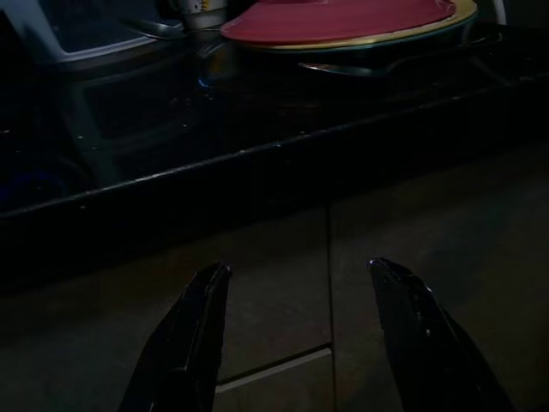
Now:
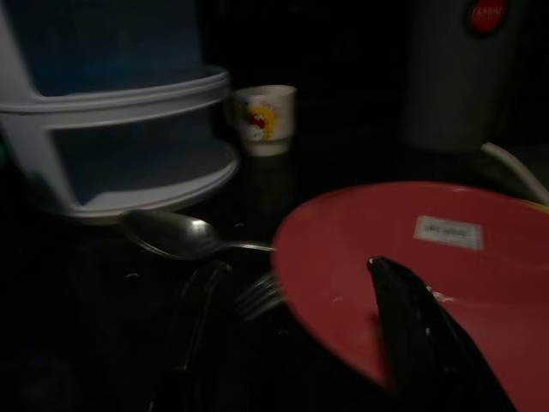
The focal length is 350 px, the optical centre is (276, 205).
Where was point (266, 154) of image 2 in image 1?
[206, 25]
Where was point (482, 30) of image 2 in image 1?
out of view
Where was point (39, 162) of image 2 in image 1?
[30, 15]
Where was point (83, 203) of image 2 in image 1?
[69, 53]
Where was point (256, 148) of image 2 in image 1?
[197, 20]
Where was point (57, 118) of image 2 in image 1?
out of view
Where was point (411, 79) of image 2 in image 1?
out of view
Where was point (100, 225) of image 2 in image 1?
[86, 66]
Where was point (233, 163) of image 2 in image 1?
[179, 25]
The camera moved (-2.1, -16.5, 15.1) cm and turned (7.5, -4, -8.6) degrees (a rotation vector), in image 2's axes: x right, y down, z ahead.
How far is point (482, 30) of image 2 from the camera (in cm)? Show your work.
Match in image 1: out of view, so can't triangulate
Depth by eye ≈ 37.7 cm
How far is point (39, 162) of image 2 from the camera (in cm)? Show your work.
Match in image 1: (30, 15)
Lens distortion: small
With the camera's turn undone = (30, 15) rotated by (-7.5, 4, 8.6) degrees = (103, 48)
Parallax in y = 48 − 162 = -114 px
Pixels from centre = 48 − 205 = -157 px
Depth = (focal length × move down − pixels from centre × move ahead) ÷ parallax = (350 × (-16.5) − (-157) × 15.1) ÷ (-114) = (-5775 − (-2370.7)) ÷ (-114) = -3404.3 ÷ (-114) = 29.9 cm
